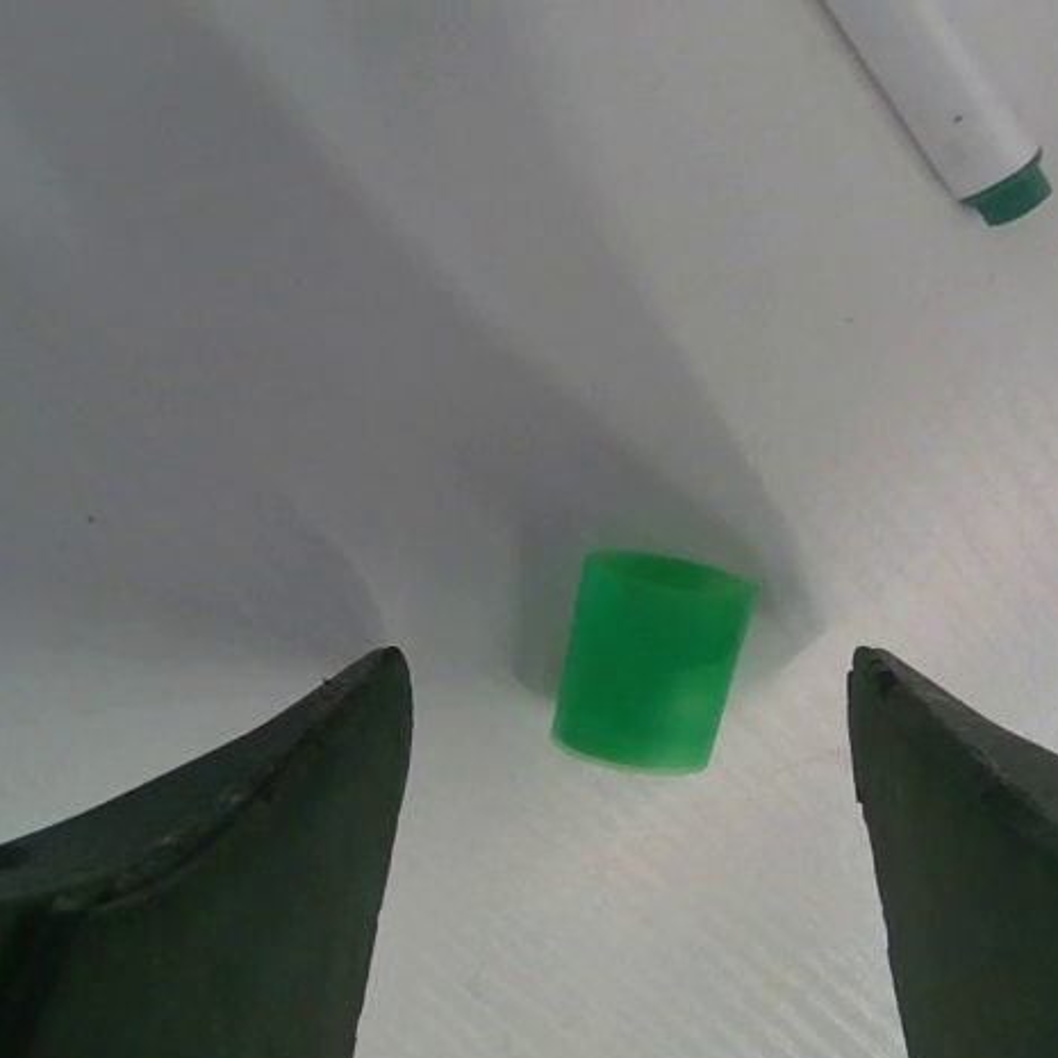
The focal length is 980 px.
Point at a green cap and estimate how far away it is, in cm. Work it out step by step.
Location: (665, 608)
Edges: (624, 766), (675, 560)
Apparent size = √((675 - 624)² + (766 - 560)²) = 212 px
Real size ≈ 3.2 cm
Distance = focal length · real size / apparent size = 980 · 3.2 / 212 = 14.8 cm
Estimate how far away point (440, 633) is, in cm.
15.4
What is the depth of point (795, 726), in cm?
16.6
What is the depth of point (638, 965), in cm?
17.7
